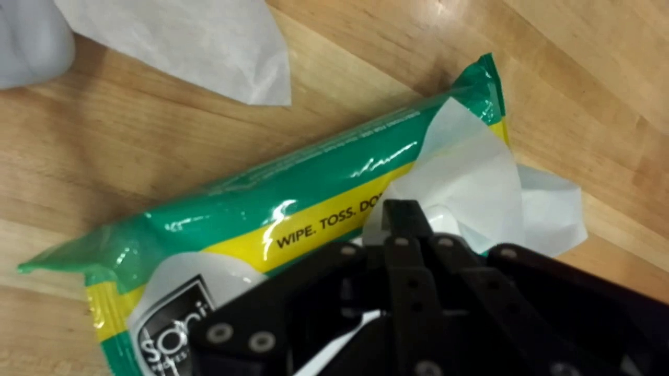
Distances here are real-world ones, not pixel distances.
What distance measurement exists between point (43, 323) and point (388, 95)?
0.656 feet

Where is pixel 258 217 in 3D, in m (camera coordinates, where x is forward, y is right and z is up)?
(0.156, -0.031, -0.012)

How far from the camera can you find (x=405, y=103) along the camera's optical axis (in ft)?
0.736

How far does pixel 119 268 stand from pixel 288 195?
6.8 cm

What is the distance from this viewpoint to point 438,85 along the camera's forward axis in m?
0.232

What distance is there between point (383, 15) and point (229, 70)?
0.305 ft

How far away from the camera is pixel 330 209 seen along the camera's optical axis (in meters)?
0.167

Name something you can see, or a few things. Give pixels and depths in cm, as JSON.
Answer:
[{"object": "thin white sheet", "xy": [471, 172], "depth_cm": 18.1}]

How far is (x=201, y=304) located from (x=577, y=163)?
28.4 centimetres

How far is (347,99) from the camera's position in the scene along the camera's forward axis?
8.26 inches

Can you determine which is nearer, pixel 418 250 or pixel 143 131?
pixel 418 250

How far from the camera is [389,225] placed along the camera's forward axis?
0.146m

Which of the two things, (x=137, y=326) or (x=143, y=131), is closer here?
(x=137, y=326)

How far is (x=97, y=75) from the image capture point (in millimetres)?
163

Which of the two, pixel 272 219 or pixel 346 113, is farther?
pixel 346 113

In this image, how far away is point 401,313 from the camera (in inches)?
3.38

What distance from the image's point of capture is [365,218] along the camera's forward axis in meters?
0.174

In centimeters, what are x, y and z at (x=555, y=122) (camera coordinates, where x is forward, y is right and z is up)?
(27.6, 15.8, 4.8)
